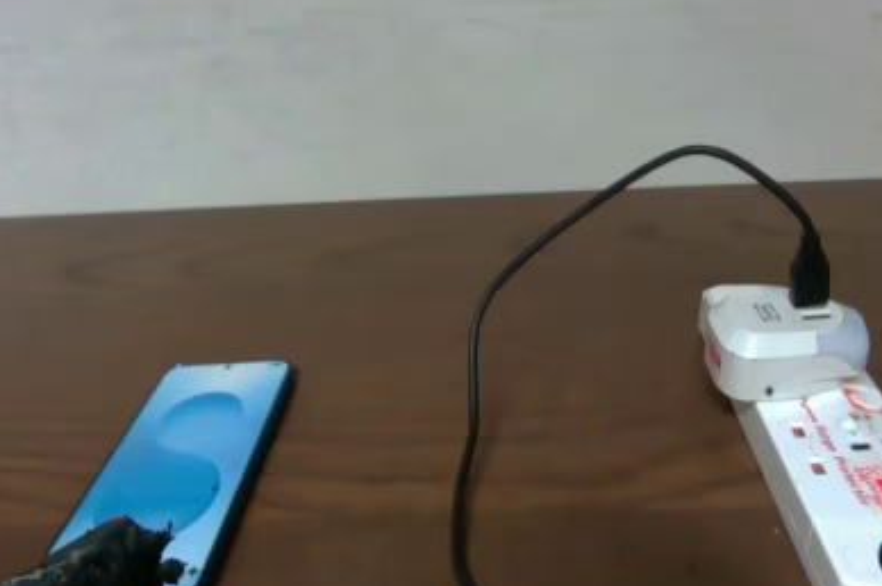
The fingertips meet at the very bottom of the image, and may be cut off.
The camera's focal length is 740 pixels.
**State the lateral offset of the black plug near <808, 266> with respect to the gripper tips.
[a] left by 0.143 m
[b] right by 0.143 m**
b

**does the gripper need to shift left to line up with the white adapter near <833, 446>
[a] Yes
[b] No**
b

**What distance lies between the phone near <176, 478> and the tips of the gripper?
[a] 0.280 m
[b] 2.623 m
[c] 1.245 m
[d] 0.591 m**
a

**From the camera, how far is the black plug near <808, 266>?
[a] 0.341 m
[b] 0.197 m
[c] 0.114 m
[d] 0.066 m**
a

**Please estimate how far the white adapter near <833, 446> lies ahead of the gripper tips along its pointing axis.
[a] 0.052 m
[b] 0.080 m
[c] 0.189 m
[d] 0.123 m**
c

